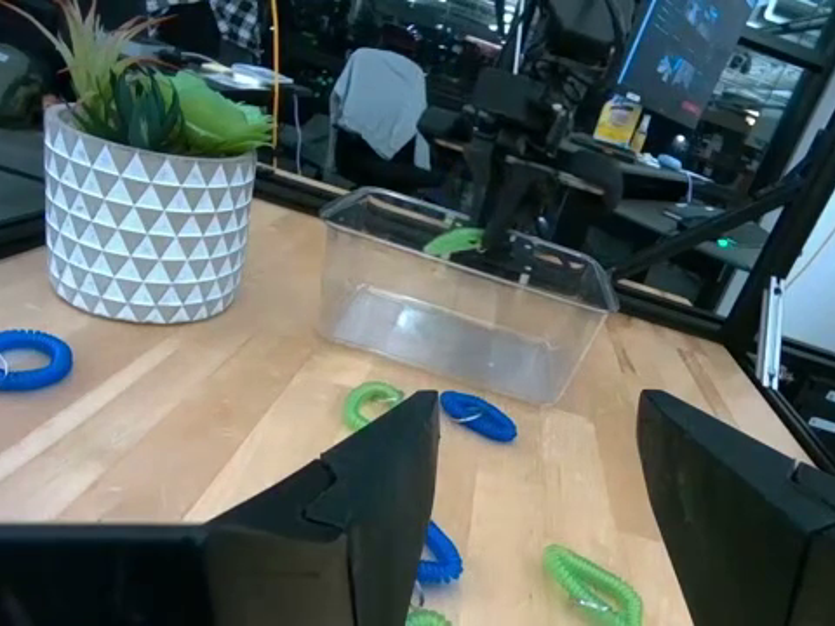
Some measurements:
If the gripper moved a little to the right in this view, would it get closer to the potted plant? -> No.
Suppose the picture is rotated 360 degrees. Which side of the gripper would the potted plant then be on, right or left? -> Left.
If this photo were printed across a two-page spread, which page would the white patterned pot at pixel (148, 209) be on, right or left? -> Left.
